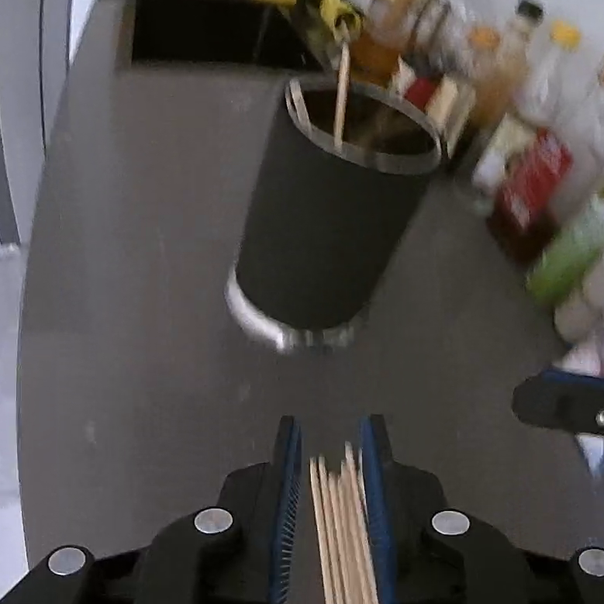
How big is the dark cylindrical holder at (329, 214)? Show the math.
Real span: about 19.4 cm
Edges: (300, 345), (372, 85)
Span in the image = sqrt((372 - 300)^2 + (345 - 85)^2) = 270 px
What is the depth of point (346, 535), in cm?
27.2
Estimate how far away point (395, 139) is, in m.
0.315
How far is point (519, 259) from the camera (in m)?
0.507
